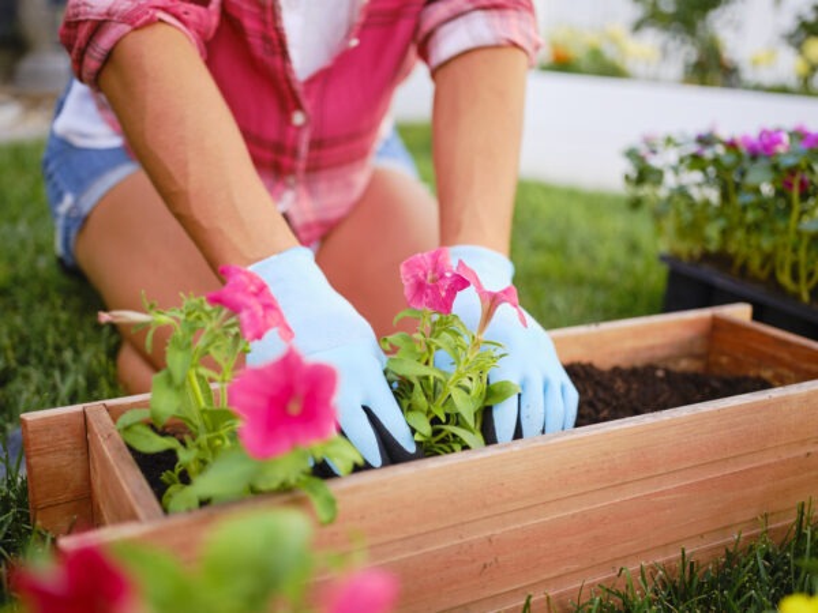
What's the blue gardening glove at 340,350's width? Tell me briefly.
Maybe 0.3 feet.

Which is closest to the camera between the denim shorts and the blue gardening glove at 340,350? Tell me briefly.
That would be the blue gardening glove.

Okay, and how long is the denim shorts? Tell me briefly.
It's about 1.3 feet long.

